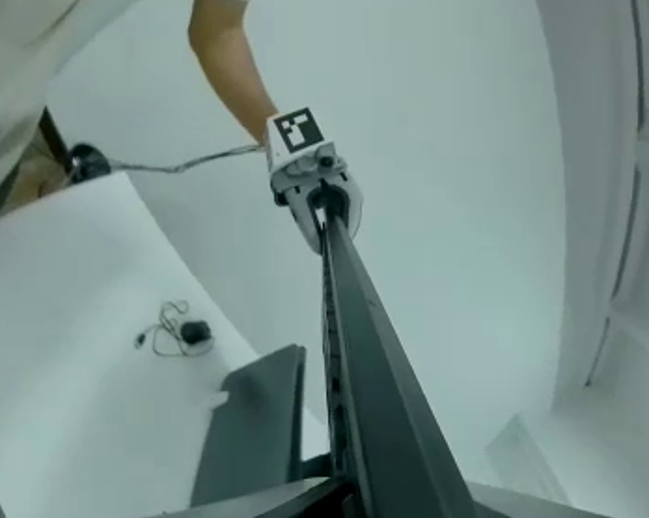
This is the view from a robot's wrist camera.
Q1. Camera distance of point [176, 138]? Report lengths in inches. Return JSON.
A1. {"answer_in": 51.0}

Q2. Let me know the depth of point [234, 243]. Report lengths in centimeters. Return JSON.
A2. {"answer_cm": 147.3}

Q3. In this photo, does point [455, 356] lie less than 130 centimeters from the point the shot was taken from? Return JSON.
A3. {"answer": false}

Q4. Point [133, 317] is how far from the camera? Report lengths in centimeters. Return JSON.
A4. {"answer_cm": 57.9}

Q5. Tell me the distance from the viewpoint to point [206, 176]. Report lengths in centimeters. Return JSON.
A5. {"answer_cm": 136.1}

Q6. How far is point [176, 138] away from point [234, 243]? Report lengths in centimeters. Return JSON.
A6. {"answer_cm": 56.3}

